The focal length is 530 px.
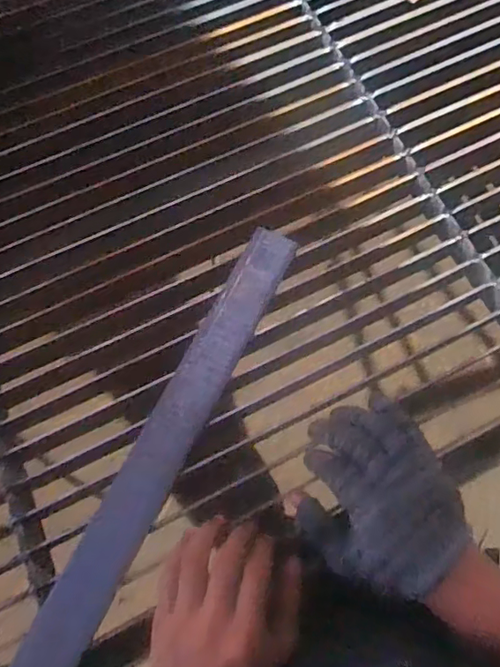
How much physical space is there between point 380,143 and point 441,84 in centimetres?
11.1

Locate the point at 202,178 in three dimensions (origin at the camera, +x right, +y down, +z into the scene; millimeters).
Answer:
(-51, -169, 569)

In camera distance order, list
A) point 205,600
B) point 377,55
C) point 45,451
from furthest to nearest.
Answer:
point 377,55 > point 45,451 > point 205,600

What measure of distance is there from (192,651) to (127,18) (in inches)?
26.15

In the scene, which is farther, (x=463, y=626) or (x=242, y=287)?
(x=242, y=287)

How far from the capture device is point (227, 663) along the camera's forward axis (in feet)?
1.280

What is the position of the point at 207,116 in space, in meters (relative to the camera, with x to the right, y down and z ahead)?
(-0.048, -0.253, 0.604)

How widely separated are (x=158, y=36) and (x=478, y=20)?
15.44 inches

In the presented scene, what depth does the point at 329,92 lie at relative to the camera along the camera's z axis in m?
0.600

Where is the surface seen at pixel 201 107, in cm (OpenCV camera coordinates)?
(-5.6, -26.6, 60.6)

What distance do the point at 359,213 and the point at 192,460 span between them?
0.303 meters

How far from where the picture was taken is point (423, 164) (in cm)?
55.4

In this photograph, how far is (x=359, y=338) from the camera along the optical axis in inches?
21.16

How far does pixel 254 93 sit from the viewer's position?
61.2 cm

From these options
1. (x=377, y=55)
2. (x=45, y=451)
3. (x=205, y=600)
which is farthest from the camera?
(x=377, y=55)

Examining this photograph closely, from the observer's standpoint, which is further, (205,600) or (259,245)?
(259,245)

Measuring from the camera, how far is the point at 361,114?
0.583 meters

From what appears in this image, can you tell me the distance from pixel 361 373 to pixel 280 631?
9.05 inches

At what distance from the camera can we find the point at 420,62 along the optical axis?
23.38 inches

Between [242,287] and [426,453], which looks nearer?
[426,453]

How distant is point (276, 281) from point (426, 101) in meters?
0.280

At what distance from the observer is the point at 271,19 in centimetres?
62.8

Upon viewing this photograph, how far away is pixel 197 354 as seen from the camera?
503 mm
